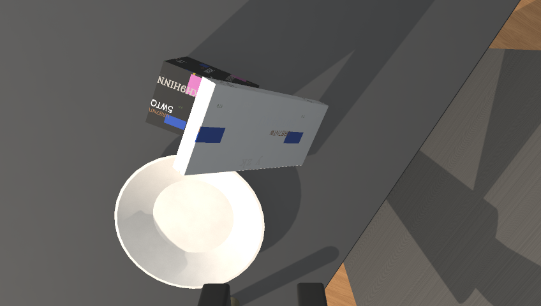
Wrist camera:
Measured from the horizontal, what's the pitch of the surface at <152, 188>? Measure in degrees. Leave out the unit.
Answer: 27
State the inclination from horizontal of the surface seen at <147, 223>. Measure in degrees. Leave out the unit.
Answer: 25
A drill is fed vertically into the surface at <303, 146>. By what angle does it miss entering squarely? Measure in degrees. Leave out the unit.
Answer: 52
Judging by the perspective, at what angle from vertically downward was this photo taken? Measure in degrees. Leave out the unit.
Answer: 17
